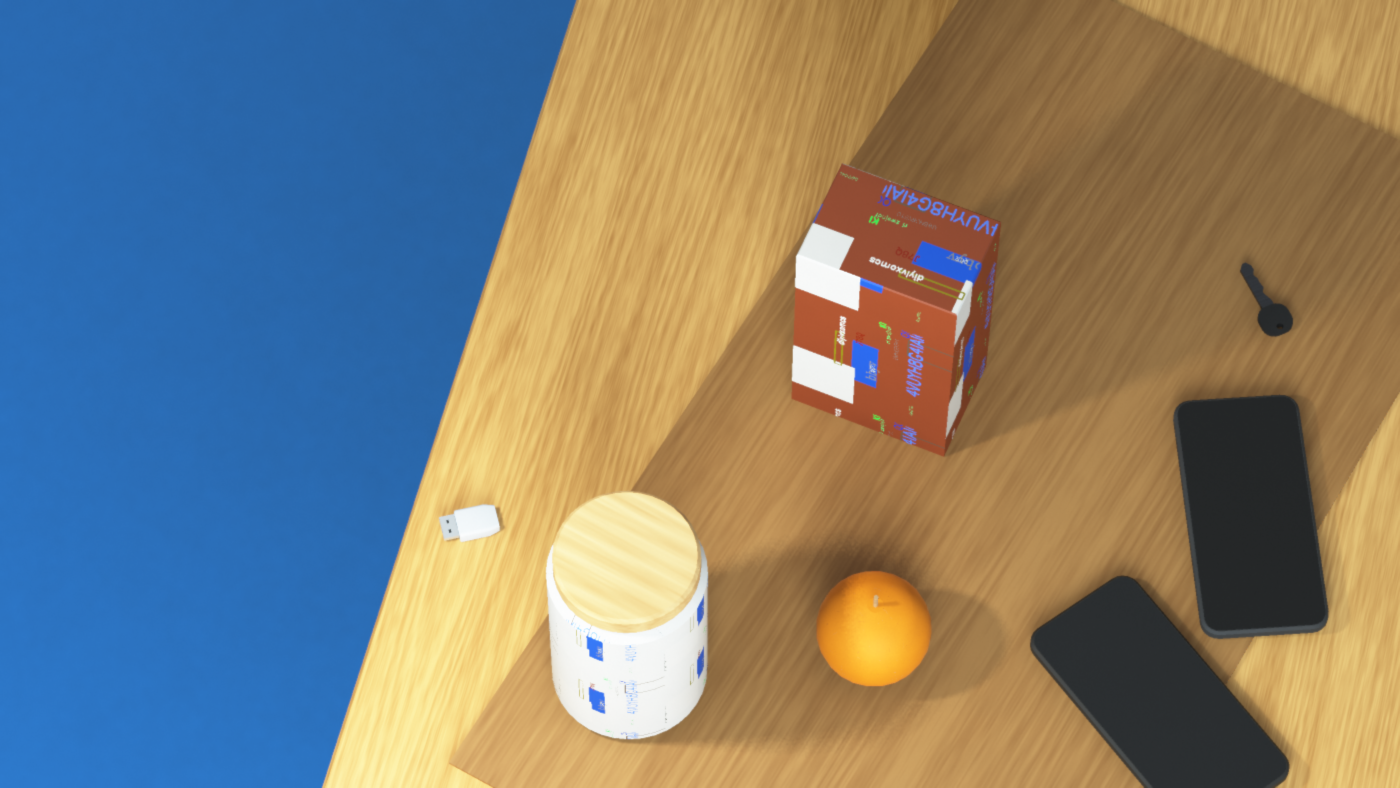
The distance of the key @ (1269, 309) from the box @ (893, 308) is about 0.28 m.
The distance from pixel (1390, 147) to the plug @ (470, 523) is 0.60 m.
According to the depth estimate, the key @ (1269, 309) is 2.93 m from the camera.
